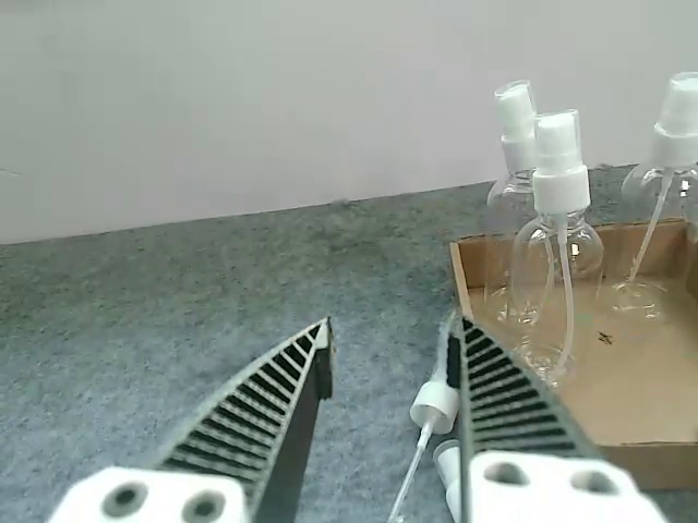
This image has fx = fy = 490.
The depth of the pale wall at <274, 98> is 412 millimetres.
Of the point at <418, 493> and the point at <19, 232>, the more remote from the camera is the point at <19, 232>.
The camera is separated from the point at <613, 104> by 414 millimetres.
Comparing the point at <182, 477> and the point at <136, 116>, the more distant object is the point at <136, 116>.
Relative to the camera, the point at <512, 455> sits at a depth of 82 millimetres.
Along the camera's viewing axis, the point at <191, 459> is 84 millimetres out.
